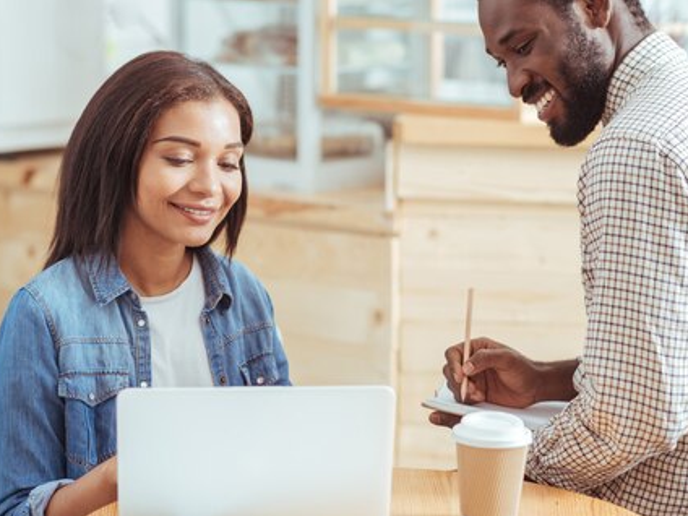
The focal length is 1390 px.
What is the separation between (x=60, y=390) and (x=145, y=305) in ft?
0.56

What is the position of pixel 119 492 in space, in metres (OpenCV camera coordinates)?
(-0.23, 0.24, 1.43)

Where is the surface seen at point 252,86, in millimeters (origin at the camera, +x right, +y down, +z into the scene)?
(-231, -432, 3506)

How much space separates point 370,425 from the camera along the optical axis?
1427 mm

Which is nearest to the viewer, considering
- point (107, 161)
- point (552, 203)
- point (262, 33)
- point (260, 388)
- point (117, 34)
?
point (260, 388)

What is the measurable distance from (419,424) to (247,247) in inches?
22.9

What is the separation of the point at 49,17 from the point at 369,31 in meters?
0.90

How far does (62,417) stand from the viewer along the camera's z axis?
175 centimetres

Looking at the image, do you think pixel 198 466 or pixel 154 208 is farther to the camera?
pixel 154 208

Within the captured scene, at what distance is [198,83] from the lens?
180 centimetres

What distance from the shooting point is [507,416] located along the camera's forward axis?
152 centimetres

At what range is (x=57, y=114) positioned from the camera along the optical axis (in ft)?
12.3

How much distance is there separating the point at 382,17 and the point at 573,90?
1528mm

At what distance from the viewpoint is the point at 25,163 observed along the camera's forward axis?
361cm

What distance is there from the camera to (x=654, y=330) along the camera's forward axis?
61.4 inches

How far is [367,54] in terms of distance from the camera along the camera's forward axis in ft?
10.9

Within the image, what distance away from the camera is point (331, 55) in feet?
10.7

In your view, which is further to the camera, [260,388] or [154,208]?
[154,208]

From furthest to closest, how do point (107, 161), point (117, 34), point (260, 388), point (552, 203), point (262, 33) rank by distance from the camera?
1. point (117, 34)
2. point (262, 33)
3. point (552, 203)
4. point (107, 161)
5. point (260, 388)

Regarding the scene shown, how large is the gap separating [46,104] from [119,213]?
1.97 m

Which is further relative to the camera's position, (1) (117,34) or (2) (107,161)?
(1) (117,34)

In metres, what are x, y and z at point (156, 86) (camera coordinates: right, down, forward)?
(-0.24, -0.22, 1.77)

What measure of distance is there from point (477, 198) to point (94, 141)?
4.34ft
